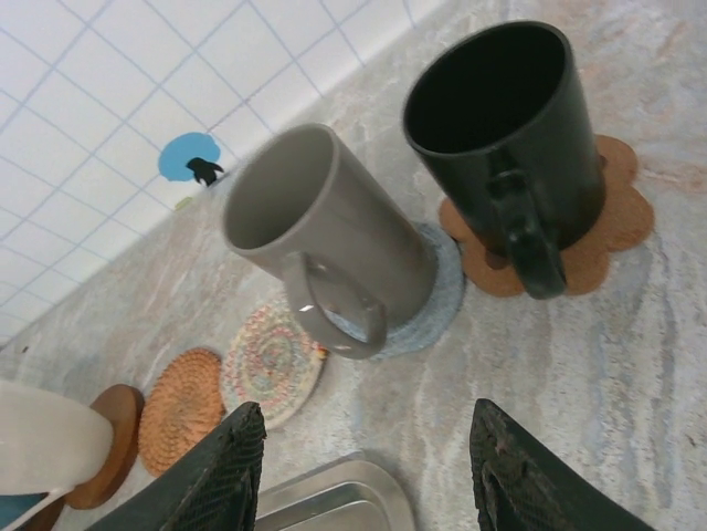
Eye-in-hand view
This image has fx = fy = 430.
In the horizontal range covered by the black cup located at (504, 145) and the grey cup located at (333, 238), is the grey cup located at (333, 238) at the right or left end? left
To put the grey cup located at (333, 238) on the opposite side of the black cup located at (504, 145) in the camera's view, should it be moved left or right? right
